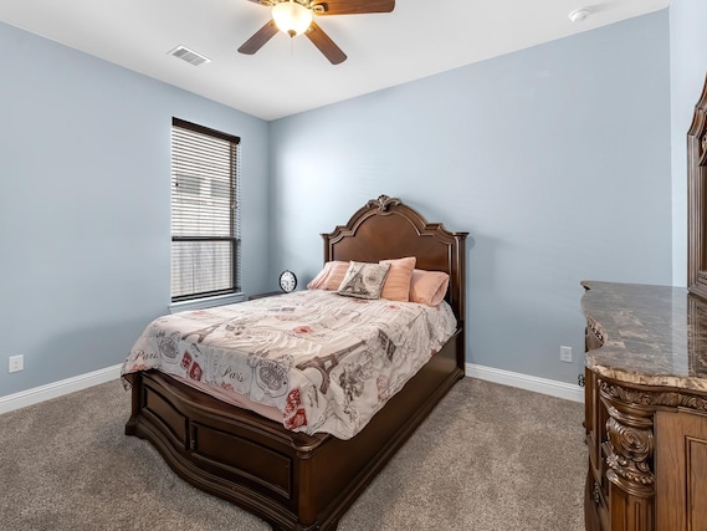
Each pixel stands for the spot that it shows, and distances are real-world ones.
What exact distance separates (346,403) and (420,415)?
105 centimetres

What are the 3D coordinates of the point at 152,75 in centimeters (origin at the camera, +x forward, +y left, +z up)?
(336, 193, 182)

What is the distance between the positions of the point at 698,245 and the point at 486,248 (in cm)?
157

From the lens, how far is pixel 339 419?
5.09ft

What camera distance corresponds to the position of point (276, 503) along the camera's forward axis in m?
1.53

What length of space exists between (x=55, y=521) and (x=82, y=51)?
3382 mm

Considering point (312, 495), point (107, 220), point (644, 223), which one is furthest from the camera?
point (107, 220)

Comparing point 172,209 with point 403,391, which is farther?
point 172,209

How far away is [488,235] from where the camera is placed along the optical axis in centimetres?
317

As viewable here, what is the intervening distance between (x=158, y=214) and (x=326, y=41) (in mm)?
2308

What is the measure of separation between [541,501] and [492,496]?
0.73 ft

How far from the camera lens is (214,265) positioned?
4.15 meters

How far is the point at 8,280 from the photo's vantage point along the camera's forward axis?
2595mm

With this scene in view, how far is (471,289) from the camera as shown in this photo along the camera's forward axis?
3.27 m

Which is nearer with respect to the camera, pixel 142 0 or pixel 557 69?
pixel 142 0

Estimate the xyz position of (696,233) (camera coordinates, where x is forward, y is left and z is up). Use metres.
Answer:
(1.70, -1.63, 0.15)

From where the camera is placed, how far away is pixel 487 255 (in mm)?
3178

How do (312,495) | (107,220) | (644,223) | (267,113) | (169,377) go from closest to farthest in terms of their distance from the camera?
(312,495) → (169,377) → (644,223) → (107,220) → (267,113)

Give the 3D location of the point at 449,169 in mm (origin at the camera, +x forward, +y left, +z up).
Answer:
(3339, -899, 899)

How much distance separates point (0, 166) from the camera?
8.32 feet

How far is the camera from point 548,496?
5.76ft

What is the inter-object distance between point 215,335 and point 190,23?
2295mm

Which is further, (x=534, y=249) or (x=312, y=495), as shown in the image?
(x=534, y=249)
